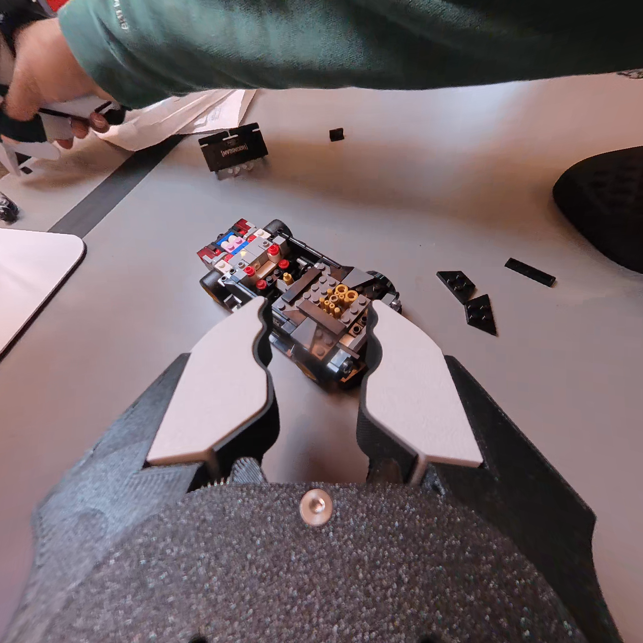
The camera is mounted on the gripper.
Please compute the straight-line distance between point (364, 276) and point (435, 158). I need it in cm. Answer: 19.3 cm.
How far away from the viewer does point (205, 632) sit? I need it in cm. Answer: 3.6 cm.
Compute the depth of point (506, 93) in camera coordinates. I need it in cm. Answer: 32.6 cm.
